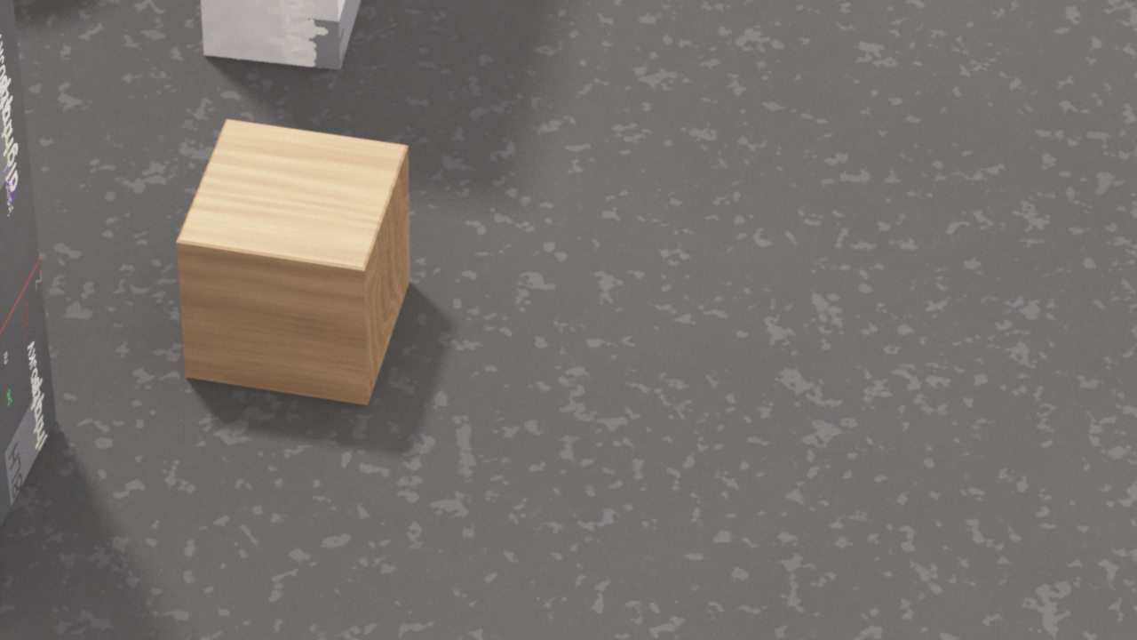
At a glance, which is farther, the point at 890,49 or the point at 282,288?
the point at 890,49

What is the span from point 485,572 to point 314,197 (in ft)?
0.327

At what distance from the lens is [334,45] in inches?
40.07

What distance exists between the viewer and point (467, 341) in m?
0.950

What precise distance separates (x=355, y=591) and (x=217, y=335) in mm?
78

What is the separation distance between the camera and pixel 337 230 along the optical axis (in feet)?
2.990

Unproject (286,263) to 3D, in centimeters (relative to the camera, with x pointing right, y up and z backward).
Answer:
(-6.6, 1.3, -90.6)

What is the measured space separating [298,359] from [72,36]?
152mm

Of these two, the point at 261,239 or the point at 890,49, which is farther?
the point at 890,49

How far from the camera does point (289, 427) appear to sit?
928 millimetres

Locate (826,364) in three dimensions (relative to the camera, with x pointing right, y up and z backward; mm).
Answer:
(63, -11, -947)

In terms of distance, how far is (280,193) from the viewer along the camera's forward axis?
921 mm

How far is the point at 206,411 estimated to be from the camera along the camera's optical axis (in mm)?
931

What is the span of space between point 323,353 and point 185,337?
0.113 ft

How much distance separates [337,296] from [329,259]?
1.0 centimetres

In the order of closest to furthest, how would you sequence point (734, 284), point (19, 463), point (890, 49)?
1. point (19, 463)
2. point (734, 284)
3. point (890, 49)

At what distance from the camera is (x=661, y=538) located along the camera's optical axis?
90.4 cm

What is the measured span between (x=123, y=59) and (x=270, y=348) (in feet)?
0.439

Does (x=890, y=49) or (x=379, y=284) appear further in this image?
(x=890, y=49)

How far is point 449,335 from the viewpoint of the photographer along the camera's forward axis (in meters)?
0.952

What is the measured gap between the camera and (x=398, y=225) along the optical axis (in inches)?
36.92

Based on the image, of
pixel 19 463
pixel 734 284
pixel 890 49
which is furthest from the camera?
pixel 890 49

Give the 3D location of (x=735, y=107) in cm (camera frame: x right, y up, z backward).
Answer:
(4.4, 5.6, -101.7)
